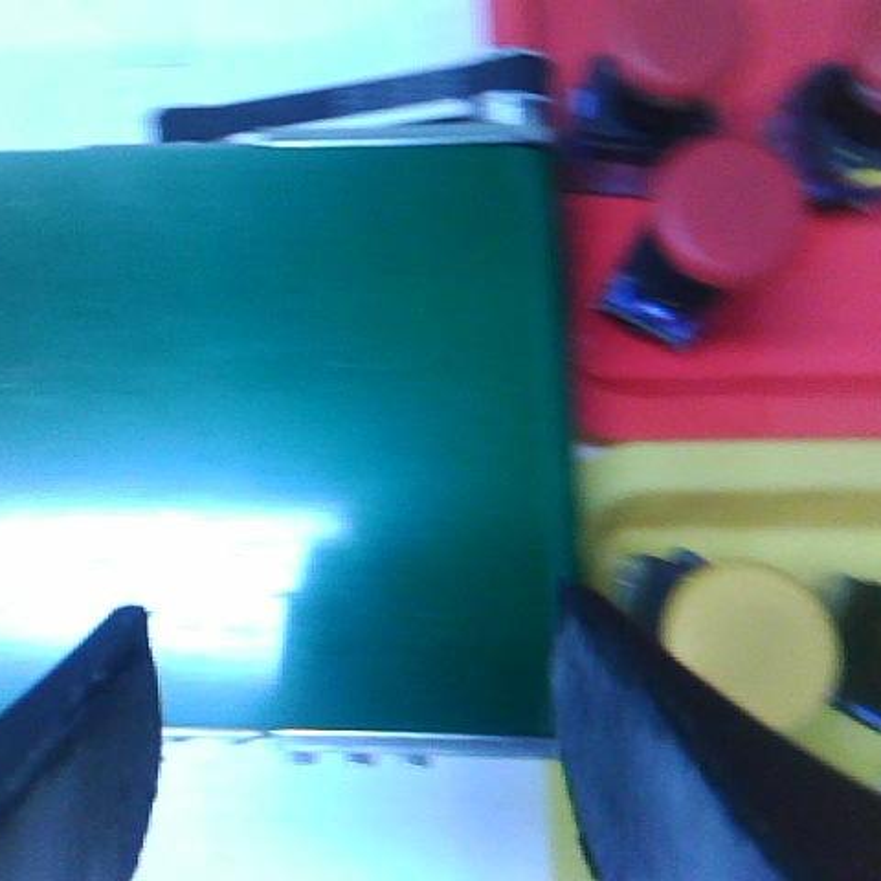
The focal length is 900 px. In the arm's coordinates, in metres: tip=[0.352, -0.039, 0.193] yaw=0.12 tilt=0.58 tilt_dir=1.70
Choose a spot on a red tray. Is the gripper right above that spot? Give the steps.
Red tray: at (793, 368)
Spot straight below the gripper: (369, 647)
Offset right in the picture ≈ 0.141 m
Offset up in the picture ≈ 0.086 m
Picture right, in the arm's axes = (cos(yaw), sin(yaw)) = (cos(0.12), sin(0.12)) = (0.993, 0.120)
Picture up, in the arm's axes = (-sin(yaw), cos(yaw)) = (-0.120, 0.993)
Move = offset right × picture right + offset up × picture up = 0.141 × (0.993, 0.120) + 0.086 × (-0.120, 0.993) = (0.130, 0.102) m
New position = tip + move = (0.352, -0.039) + (0.130, 0.102) = (0.482, 0.063) m
Distance to move = √(0.130² + 0.102²) = 0.165 m
Lined up (within 0.02 m)? 0.165 ≥ 0.02, so no
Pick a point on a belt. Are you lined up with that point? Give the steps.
Belt: at (134, 368)
Spot straight below the gripper: (369, 647)
Offset right in the picture ≈ -0.059 m
Offset up in the picture ≈ 0.072 m
Picture right, in the arm's axes = (cos(yaw), sin(yaw)) = (cos(0.12), sin(0.12)) = (0.993, 0.120)
Picture up, in the arm's axes = (-sin(yaw), cos(yaw)) = (-0.120, 0.993)
Move = offset right × picture right + offset up × picture up = -0.059 × (0.993, 0.120) + 0.072 × (-0.120, 0.993) = (-0.067, 0.064) m
New position = tip + move = (0.352, -0.039) + (-0.067, 0.064) = (0.285, 0.025) m
Distance to move = √((-0.067)² + 0.064²) = 0.093 m
Lined up (within 0.02 m)? 0.093 ≥ 0.02, so no
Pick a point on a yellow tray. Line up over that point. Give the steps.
Yellow tray: at (646, 498)
Spot straight below the gripper: (369, 647)
Offset right in the picture ≈ 0.084 m
Offset up in the picture ≈ 0.041 m
Picture right, in the arm's axes = (cos(yaw), sin(yaw)) = (cos(0.12), sin(0.12)) = (0.993, 0.120)
Picture up, in the arm's axes = (-sin(yaw), cos(yaw)) = (-0.120, 0.993)
Move = offset right × picture right + offset up × picture up = 0.084 × (0.993, 0.120) + 0.041 × (-0.120, 0.993) = (0.078, 0.051) m
New position = tip + move = (0.352, -0.039) + (0.078, 0.051) = (0.430, 0.012) m
Distance to move = √(0.078² + 0.051²) = 0.093 m
Lined up to begin with (within 0.02 m)? 0.093 ≥ 0.02, so no
